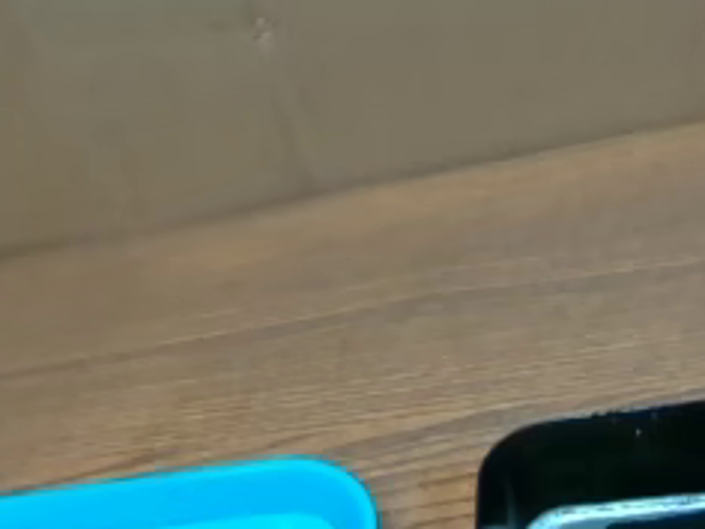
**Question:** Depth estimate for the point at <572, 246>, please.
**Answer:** 50.9cm

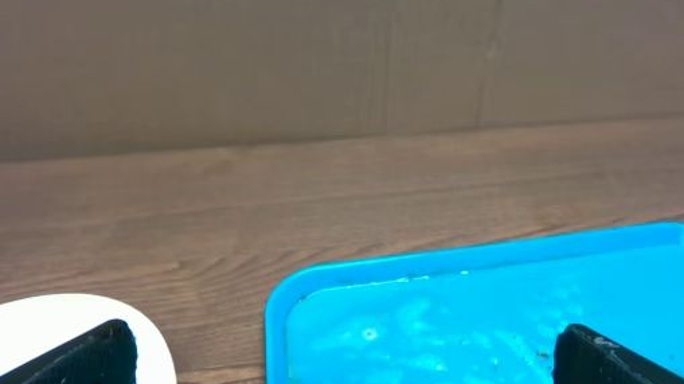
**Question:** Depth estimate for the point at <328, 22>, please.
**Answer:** 54.3cm

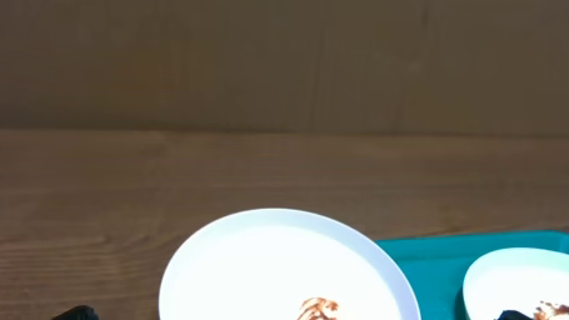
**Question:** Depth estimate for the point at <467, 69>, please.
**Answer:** 61.8cm

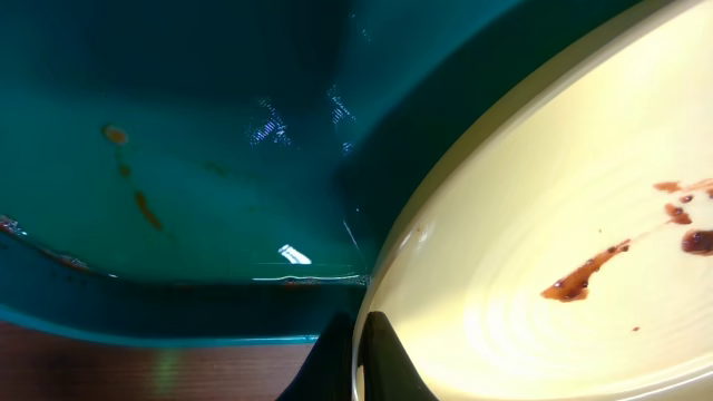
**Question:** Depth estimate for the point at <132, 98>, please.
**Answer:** 7.1cm

